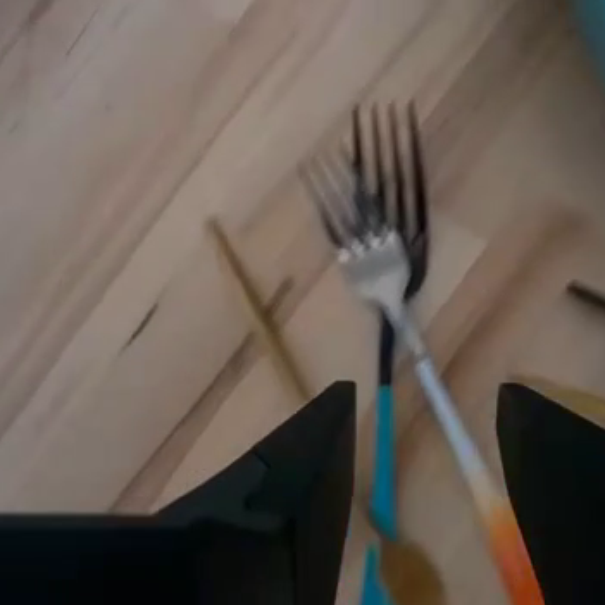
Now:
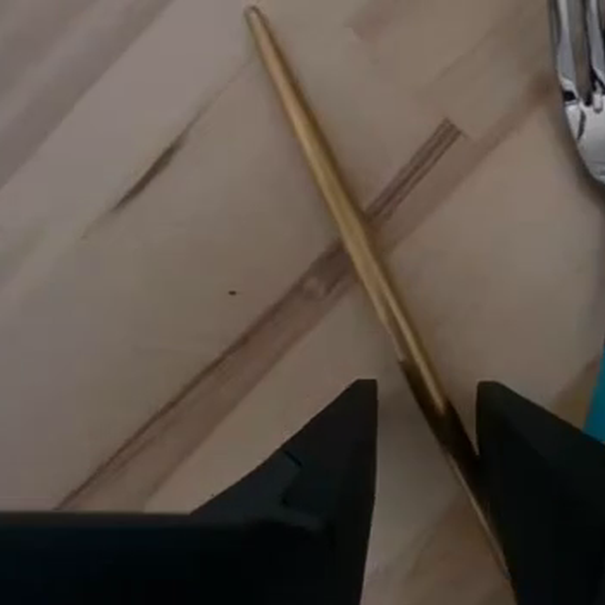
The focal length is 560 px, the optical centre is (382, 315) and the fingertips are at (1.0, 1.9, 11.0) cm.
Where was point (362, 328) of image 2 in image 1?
[266, 383]
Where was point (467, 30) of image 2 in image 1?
[294, 226]
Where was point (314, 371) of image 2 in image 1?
[238, 416]
